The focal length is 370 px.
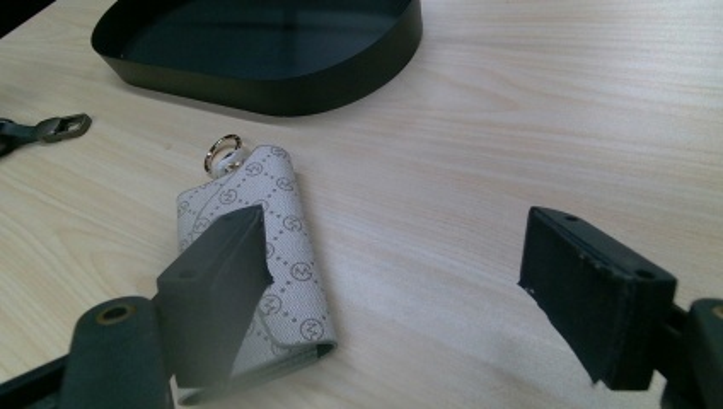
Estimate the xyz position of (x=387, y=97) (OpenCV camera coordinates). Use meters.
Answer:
(0.016, -0.065, 0.226)

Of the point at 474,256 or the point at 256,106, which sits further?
the point at 256,106

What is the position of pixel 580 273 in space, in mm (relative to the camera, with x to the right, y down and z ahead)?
(43, 14, 73)

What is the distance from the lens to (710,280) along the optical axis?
0.433 feet

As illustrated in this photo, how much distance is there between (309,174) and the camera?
0.206 metres

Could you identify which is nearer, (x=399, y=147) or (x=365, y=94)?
(x=399, y=147)

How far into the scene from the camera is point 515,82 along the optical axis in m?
0.208

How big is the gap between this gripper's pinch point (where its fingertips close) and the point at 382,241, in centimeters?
6.1

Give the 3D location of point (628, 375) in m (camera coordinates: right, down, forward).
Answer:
(0.048, 0.031, 0.066)

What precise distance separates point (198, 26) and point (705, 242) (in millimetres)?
388

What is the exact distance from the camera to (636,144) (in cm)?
16.8

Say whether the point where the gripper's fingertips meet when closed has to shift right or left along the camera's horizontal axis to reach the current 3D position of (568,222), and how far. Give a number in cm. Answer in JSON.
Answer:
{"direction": "right", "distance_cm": 3.8}

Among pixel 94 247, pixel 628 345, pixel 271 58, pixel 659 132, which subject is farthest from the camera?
pixel 271 58

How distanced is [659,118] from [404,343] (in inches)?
6.21

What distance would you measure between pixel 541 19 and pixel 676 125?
0.107m

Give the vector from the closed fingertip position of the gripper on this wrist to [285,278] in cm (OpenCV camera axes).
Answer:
(-3.8, 2.2, 3.2)

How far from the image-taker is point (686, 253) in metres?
0.139

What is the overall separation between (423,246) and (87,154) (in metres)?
0.256

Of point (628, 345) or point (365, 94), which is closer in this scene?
point (628, 345)

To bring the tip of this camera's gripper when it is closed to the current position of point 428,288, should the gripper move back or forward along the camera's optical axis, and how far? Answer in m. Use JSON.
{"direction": "forward", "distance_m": 0.042}

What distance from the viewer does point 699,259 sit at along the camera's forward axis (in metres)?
0.136

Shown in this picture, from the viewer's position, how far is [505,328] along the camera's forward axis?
0.458 ft

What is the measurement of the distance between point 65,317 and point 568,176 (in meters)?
0.258

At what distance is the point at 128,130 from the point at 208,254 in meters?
0.254

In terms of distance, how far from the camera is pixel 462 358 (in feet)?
0.451

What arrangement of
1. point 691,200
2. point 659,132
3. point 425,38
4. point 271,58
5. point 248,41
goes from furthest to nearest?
point 248,41 > point 271,58 > point 425,38 > point 659,132 > point 691,200

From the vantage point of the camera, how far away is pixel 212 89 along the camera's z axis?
0.817 ft
